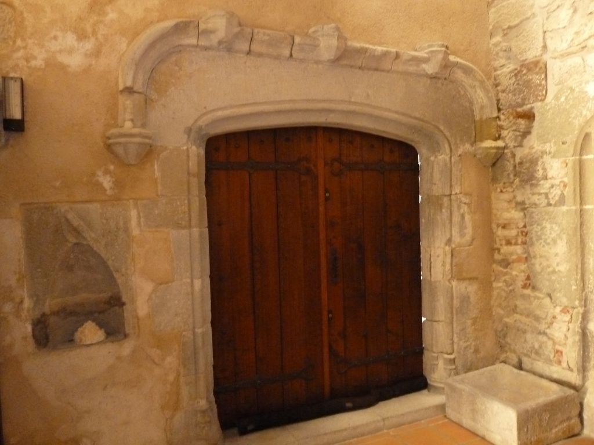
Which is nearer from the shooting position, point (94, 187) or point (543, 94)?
point (94, 187)

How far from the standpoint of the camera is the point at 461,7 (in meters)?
3.29

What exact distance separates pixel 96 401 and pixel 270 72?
1930 mm

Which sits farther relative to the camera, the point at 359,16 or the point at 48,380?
the point at 359,16

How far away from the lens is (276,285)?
118 inches

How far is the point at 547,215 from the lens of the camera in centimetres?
310

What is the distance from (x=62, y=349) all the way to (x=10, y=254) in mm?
507

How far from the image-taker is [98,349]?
7.82 ft

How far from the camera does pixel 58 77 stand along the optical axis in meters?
2.29

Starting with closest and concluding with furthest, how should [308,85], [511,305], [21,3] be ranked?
1. [21,3]
2. [308,85]
3. [511,305]

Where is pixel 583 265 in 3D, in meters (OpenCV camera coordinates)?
(1.73, 0.26, 2.96)

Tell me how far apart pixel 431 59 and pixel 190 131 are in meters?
1.60

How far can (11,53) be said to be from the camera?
7.23 feet

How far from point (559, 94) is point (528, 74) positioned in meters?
0.27

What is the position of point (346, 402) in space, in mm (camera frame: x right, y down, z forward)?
(317, 1155, 3127)

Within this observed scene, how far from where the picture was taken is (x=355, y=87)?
2959 millimetres

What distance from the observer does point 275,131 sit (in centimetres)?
299

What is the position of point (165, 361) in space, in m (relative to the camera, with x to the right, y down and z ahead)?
(-0.68, 0.72, 2.52)

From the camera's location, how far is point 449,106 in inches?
128

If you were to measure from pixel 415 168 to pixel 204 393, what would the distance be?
202 cm

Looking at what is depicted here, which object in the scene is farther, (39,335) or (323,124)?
(323,124)

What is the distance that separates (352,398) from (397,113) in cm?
185

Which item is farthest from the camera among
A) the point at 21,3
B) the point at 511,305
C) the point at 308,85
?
the point at 511,305
